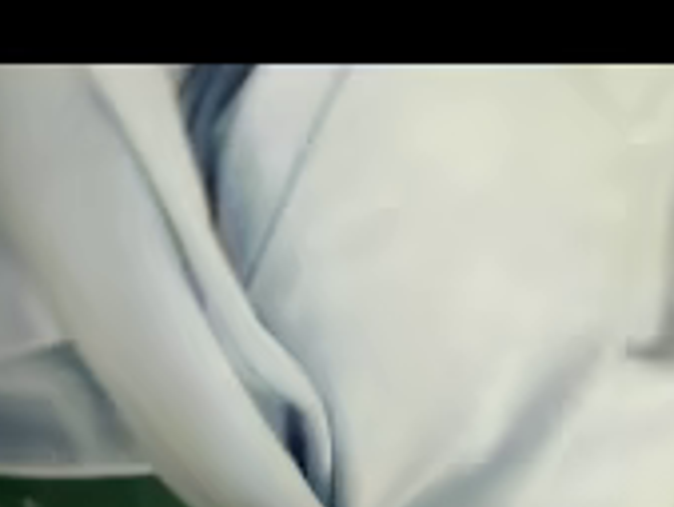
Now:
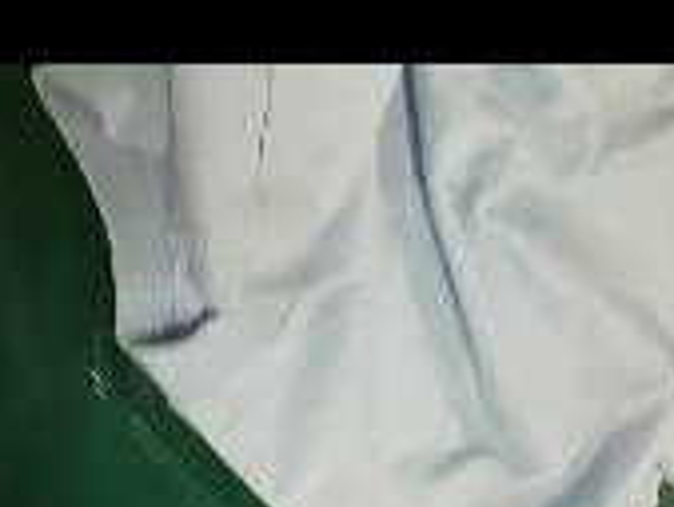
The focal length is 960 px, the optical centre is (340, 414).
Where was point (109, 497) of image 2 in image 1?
out of view
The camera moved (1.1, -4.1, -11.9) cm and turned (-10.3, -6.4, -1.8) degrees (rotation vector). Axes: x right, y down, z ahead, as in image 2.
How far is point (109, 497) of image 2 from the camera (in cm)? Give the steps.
In image 1: out of view, so can't triangulate
Depth ≈ 33.2 cm
